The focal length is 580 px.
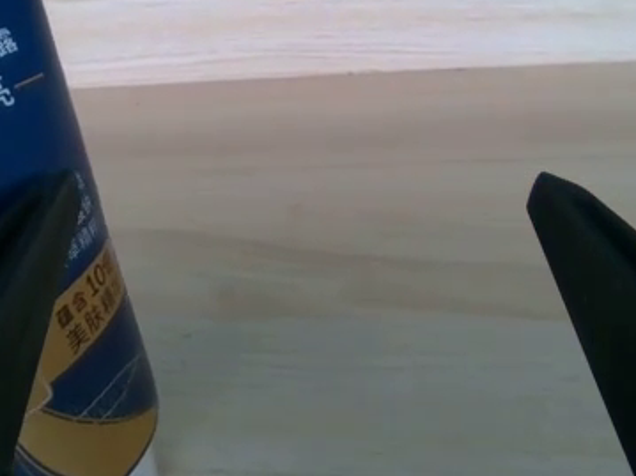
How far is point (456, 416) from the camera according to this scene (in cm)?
18.3

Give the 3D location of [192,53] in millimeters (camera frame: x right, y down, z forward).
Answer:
(-91, -134, 414)

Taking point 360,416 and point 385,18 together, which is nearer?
point 360,416

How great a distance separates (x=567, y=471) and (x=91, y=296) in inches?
5.32

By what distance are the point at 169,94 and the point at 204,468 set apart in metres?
0.303

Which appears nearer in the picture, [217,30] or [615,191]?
[615,191]

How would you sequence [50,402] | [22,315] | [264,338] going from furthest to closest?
[264,338] > [50,402] > [22,315]

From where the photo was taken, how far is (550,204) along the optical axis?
0.114 meters

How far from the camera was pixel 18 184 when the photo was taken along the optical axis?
9.9cm

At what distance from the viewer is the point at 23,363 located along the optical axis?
8.5 cm

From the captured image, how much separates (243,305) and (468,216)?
111 millimetres

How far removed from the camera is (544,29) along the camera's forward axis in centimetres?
39.4

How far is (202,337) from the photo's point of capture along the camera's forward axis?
209mm

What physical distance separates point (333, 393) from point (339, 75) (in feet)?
0.928

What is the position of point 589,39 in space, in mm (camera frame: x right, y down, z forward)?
(179, -131, 397)

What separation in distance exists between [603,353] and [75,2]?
41.1 cm

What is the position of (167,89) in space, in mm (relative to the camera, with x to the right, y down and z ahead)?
(-111, -109, 419)

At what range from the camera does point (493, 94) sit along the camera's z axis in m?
0.375

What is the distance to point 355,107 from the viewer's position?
14.56 inches

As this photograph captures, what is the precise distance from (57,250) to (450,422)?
130 mm

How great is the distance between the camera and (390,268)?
0.239 m

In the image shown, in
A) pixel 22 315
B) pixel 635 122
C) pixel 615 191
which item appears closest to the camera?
pixel 22 315
